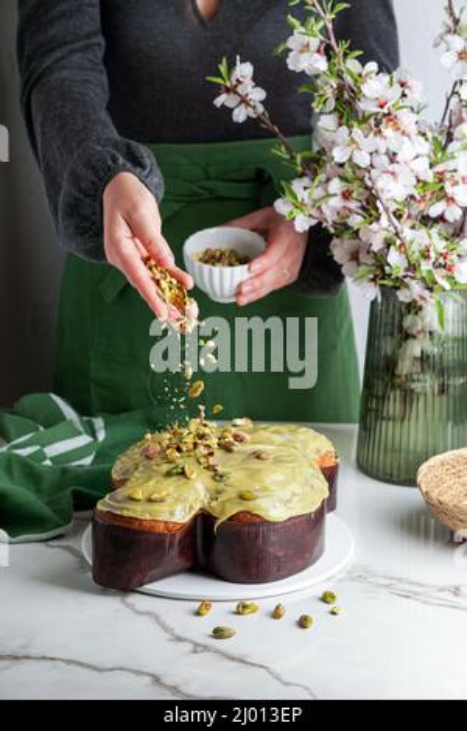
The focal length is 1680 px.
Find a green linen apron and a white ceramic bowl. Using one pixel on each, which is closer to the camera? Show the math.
Green linen apron: at (128, 321), depth: about 228.4 cm
White ceramic bowl: at (221, 274), depth: about 197.3 cm
Comparison: 197.3 < 228.4
Closer: white ceramic bowl
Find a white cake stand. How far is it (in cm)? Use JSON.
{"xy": [252, 590], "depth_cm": 167.0}
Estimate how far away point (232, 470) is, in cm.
171.2
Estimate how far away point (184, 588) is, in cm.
167.0
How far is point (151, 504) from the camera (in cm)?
165.2
